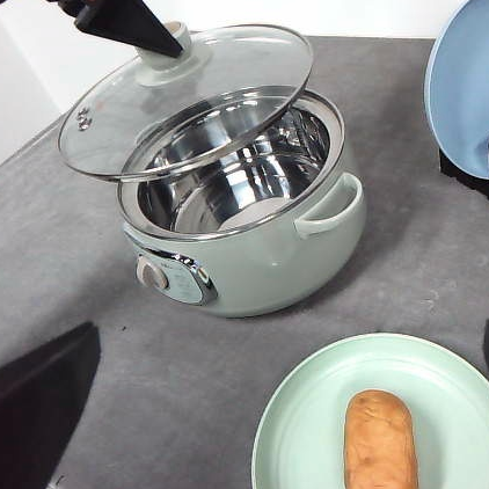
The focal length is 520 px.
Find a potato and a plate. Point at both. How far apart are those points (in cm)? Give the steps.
Potato: at (380, 442), depth ~ 37.3 cm
Plate: at (304, 433), depth ~ 43.4 cm
Difference across the image ~ 5.6 cm
Depth difference = 43.4 - 37.3 = 6.1 cm
Total distance = sqrt(difference across the image**2 + depth difference**2) = sqrt(5.6**2 + 6.1**2) = 8.3 cm
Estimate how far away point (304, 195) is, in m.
0.455
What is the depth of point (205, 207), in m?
0.598
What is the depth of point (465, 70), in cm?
54.6
